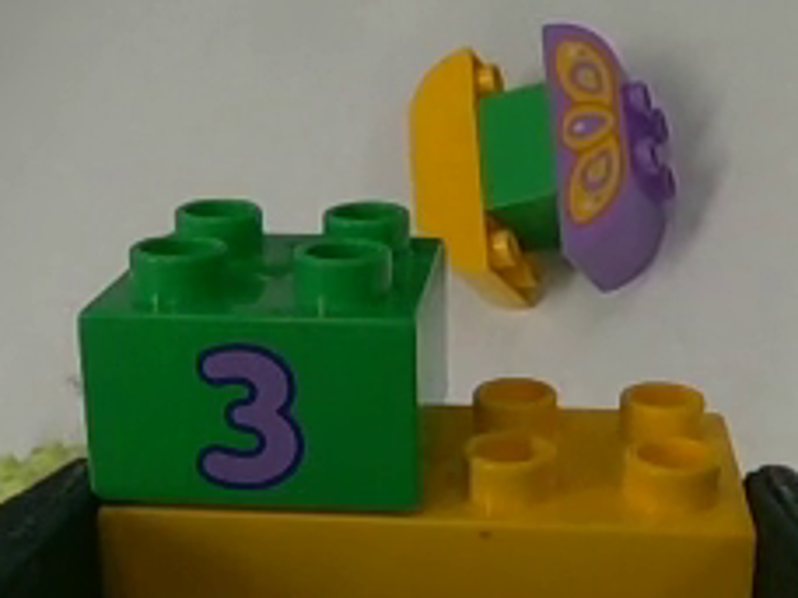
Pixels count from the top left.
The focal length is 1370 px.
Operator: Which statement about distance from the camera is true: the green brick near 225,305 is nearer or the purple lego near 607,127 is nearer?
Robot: the green brick is nearer
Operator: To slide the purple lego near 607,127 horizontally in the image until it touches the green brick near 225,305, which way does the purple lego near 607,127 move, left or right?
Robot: left
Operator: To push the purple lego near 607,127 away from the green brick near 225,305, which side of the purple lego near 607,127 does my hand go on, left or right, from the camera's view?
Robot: left
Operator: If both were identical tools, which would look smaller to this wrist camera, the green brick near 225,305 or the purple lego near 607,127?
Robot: the purple lego
